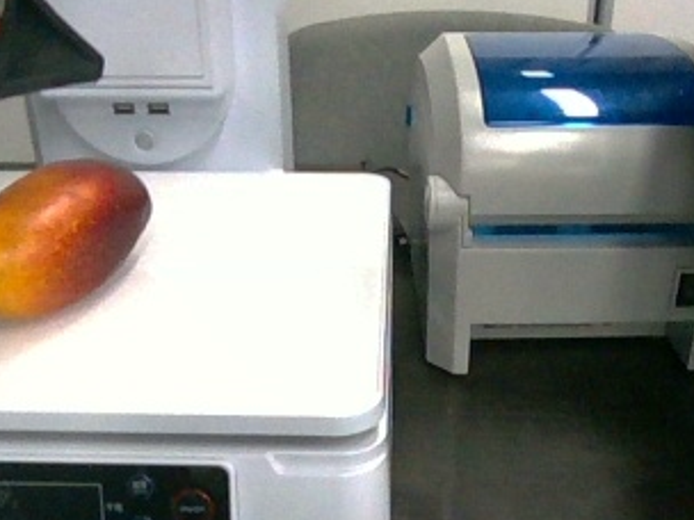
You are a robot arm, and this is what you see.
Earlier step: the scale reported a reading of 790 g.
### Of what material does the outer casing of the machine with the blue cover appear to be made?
Hard plastic.

### Which is farther from the spot the photo was taken from, the surface at (398, 425) or the surface at (14, 509)? Format: JSON
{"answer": "surface at (398, 425)"}

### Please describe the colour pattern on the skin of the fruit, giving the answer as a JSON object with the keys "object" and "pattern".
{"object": "fruit", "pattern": "mottled red blending into orange and yellow"}

### the surface at (53, 103) vs the surface at (517, 215), which is further away
Format: JSON
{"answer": "surface at (53, 103)"}

### How far away from the viewer does the white-and-blue printer at (574, 195) sit (centimeters)? No need to be exact. Format: JSON
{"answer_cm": 49}

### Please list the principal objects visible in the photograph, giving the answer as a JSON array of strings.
["mango-like fruit", "white machine with a flat top plate and a control panel", "white-and-blue machine", "dark gripper part"]

### How far away from the viewer does the surface at (106, 286) sit (centimeters)? No need to be exact. Format: JSON
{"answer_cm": 45}

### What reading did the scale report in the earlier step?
The scale reported a reading of 790 g.

